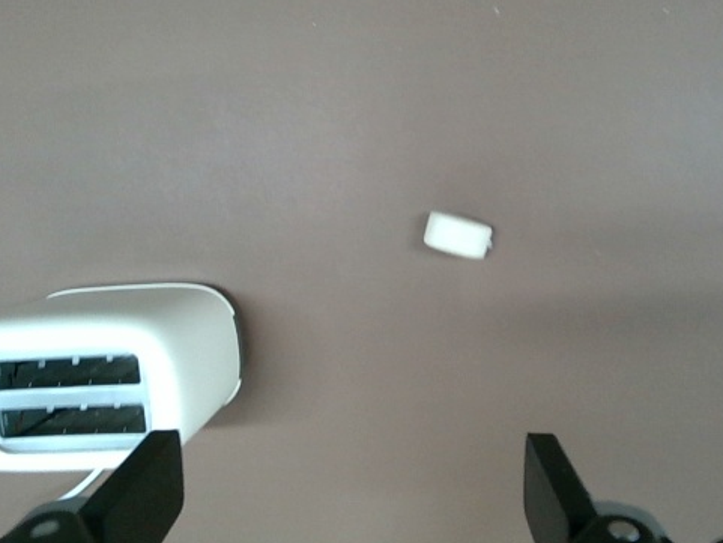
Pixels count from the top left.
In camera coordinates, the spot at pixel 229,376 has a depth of 597 mm.
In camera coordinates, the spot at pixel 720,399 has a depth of 584 mm.
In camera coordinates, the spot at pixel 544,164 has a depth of 573 mm.
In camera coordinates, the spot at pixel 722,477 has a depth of 595 mm.
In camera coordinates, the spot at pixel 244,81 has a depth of 596 mm.
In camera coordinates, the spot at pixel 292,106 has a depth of 593 mm.
